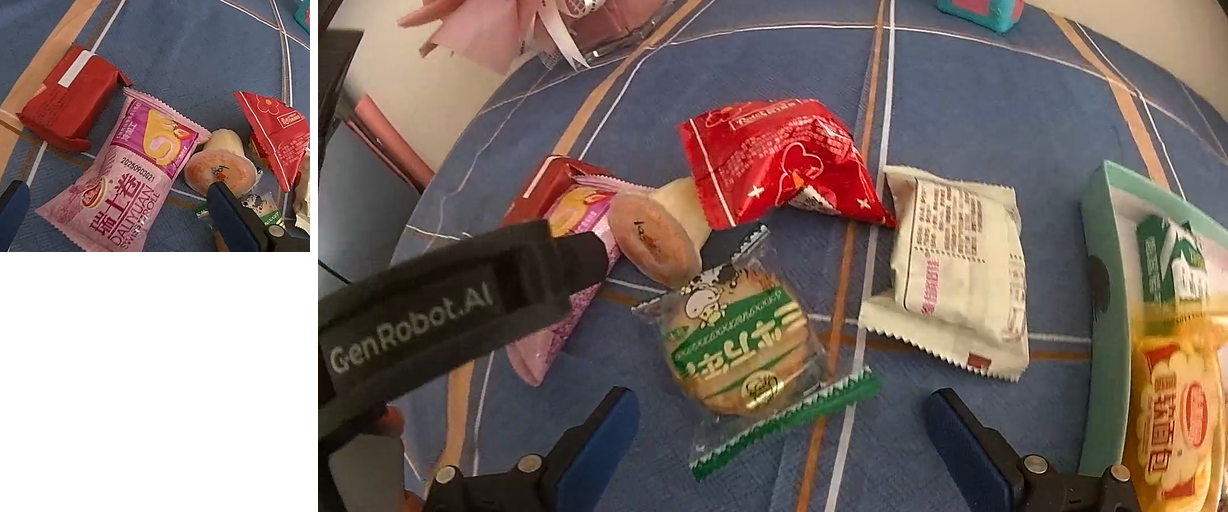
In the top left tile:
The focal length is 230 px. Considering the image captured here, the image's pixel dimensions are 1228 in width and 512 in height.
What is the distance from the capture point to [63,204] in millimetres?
104

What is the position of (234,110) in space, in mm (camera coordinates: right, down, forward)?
(68, -12, 186)

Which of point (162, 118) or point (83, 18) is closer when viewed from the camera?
point (162, 118)

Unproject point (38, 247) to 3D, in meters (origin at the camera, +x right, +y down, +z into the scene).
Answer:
(-0.071, 0.079, 0.115)

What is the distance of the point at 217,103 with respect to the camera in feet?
0.60

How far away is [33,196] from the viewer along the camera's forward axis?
0.416 ft

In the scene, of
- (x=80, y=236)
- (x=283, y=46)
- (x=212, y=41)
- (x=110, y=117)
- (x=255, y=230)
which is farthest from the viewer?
(x=283, y=46)

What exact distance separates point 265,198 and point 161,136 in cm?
9.2

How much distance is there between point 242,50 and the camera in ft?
0.71

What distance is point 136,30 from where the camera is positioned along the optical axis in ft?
0.64

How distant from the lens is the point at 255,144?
15.2 centimetres

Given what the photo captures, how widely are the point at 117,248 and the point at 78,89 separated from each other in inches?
3.84

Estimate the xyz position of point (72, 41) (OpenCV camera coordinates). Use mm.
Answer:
(-69, -74, 176)

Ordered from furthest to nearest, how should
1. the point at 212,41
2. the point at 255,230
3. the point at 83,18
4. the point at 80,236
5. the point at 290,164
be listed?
the point at 212,41, the point at 83,18, the point at 290,164, the point at 80,236, the point at 255,230

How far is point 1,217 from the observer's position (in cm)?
6.5

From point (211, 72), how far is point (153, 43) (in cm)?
5.7

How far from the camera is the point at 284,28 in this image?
262mm

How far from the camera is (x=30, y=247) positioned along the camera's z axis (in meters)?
0.11

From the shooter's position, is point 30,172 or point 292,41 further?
point 292,41

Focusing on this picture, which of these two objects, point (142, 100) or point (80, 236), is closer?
point (80, 236)

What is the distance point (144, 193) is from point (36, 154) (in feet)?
0.26

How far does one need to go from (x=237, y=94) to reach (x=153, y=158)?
0.254ft
